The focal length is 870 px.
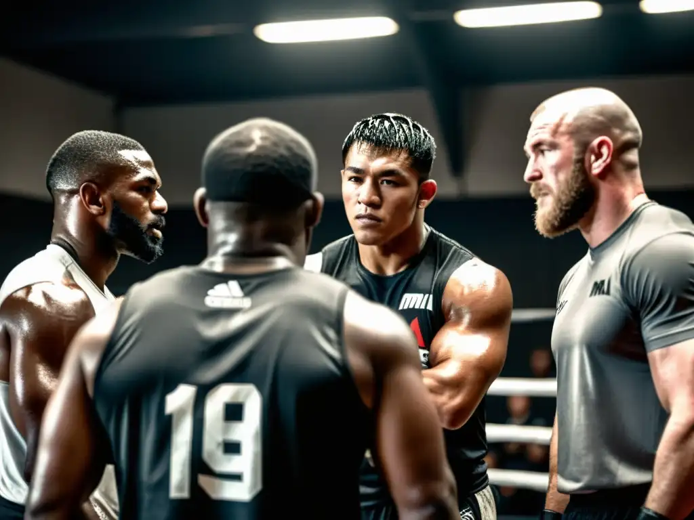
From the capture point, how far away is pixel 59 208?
287cm

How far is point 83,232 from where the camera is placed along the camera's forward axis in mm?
2850

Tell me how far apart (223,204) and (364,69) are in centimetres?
721

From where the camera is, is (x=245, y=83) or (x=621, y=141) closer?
(x=621, y=141)

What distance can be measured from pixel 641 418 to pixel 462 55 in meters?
6.24

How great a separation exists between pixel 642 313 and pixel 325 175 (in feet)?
23.6

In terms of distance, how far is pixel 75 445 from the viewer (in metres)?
1.62

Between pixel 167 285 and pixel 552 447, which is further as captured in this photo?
pixel 552 447

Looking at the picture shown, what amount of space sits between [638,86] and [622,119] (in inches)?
256

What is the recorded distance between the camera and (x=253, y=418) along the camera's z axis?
1.54 m

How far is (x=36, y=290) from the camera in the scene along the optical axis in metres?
2.49

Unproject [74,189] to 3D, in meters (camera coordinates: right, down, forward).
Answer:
(-0.89, -0.23, 2.86)

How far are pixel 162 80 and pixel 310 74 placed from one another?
1.63 metres

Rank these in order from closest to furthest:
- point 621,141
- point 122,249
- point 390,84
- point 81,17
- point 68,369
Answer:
point 68,369 < point 621,141 < point 122,249 < point 81,17 < point 390,84

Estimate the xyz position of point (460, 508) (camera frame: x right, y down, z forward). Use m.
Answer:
(0.36, 0.78, 2.74)

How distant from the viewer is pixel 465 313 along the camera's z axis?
8.84ft

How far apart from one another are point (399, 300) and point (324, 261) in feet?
1.15

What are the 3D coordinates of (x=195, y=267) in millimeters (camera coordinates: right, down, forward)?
(-294, 15, 1696)

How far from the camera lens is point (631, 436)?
7.20ft

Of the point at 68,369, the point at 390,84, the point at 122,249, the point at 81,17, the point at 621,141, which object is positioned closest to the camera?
the point at 68,369

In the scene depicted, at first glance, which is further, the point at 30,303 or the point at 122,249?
the point at 122,249

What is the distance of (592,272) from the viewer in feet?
7.86

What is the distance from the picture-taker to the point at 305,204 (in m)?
1.68
